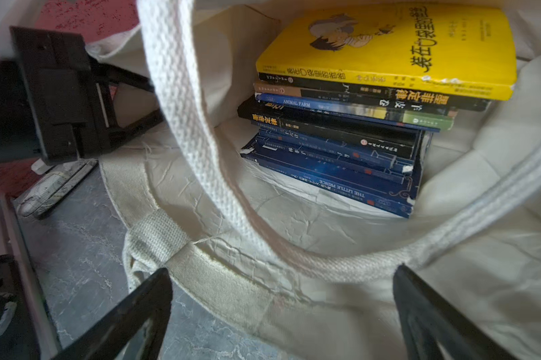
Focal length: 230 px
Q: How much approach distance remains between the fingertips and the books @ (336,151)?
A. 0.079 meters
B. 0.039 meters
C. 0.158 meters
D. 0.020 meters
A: C.
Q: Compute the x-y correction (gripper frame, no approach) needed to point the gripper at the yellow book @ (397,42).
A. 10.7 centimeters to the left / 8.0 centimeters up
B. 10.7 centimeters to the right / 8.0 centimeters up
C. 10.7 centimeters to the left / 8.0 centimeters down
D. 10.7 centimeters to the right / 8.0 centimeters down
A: B.
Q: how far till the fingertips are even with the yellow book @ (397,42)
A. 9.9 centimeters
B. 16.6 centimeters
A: B.
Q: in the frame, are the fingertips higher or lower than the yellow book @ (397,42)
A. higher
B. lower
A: B.
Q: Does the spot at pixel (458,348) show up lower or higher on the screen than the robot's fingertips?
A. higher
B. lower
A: B.
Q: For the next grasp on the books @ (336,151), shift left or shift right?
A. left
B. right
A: B.
